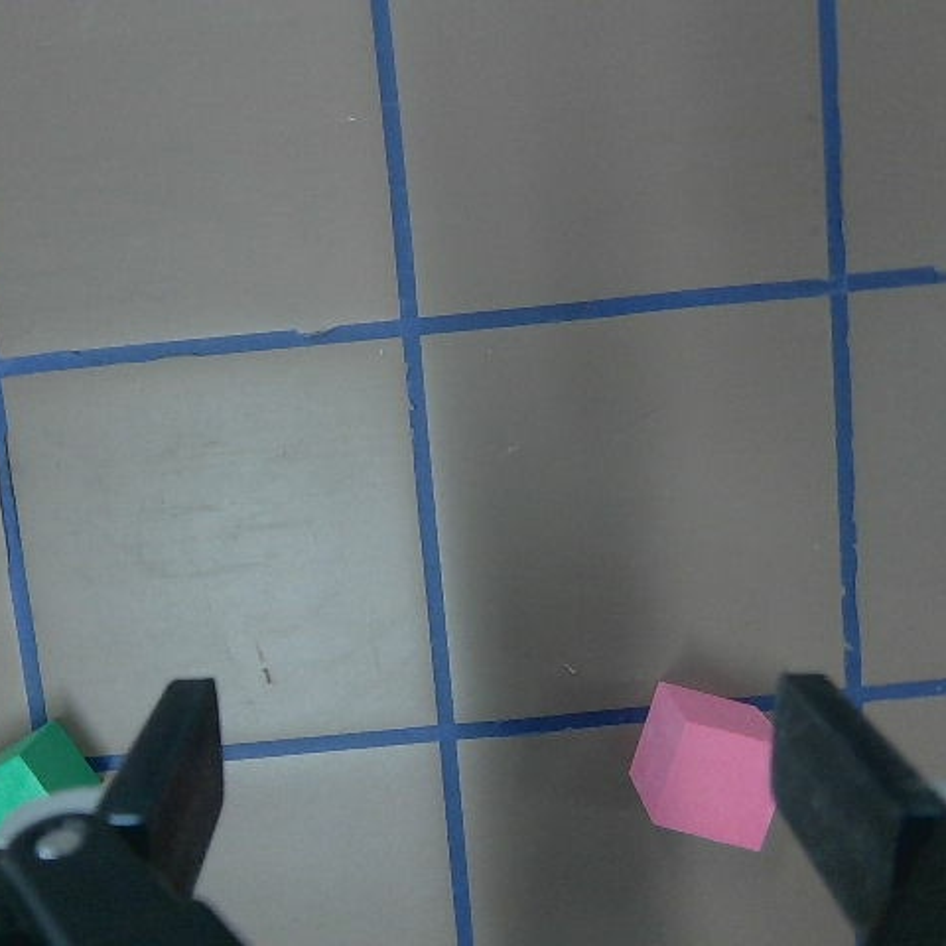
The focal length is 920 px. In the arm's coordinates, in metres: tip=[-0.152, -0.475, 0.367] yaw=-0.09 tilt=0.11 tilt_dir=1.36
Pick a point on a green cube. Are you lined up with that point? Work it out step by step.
Green cube: pixel (20, 781)
Spot straight below the gripper: (457, 479)
Gap right in the picture ≈ -0.237 m
Gap up in the picture ≈ -0.155 m
Picture right, in the arm's axes = (cos(yaw), sin(yaw)) = (cos(-0.09), sin(-0.09)) = (0.996, -0.090)
Picture up, in the arm's axes = (-sin(yaw), cos(yaw)) = (0.090, 0.996)
Move = gap right · picture right + gap up · picture up = -0.237 · (0.996, -0.090) + (-0.155) · (0.090, 0.996) = (-0.250, -0.133) m
New position = tip + move = (-0.152, -0.475) + (-0.250, -0.133) = (-0.402, -0.608) m
Length of the move = √((-0.250)² + (-0.133)²) = 0.283 m
Lined up (within 0.02 m)? 0.283 ≥ 0.02, so no
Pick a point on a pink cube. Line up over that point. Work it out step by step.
Pink cube: pixel (704, 765)
Spot straight below the gripper: (457, 479)
Gap right in the picture ≈ 0.123 m
Gap up in the picture ≈ -0.142 m
Picture right, in the arm's axes = (cos(yaw), sin(yaw)) = (cos(-0.09), sin(-0.09)) = (0.996, -0.090)
Picture up, in the arm's axes = (-sin(yaw), cos(yaw)) = (0.090, 0.996)
Move = gap right · picture right + gap up · picture up = 0.123 · (0.996, -0.090) + (-0.142) · (0.090, 0.996) = (0.110, -0.153) m
New position = tip + move = (-0.152, -0.475) + (0.110, -0.153) = (-0.042, -0.628) m
Length of the move = √(0.110² + (-0.153)²) = 0.188 m
Lined up already (within 0.02 m)? 0.188 ≥ 0.02, so no
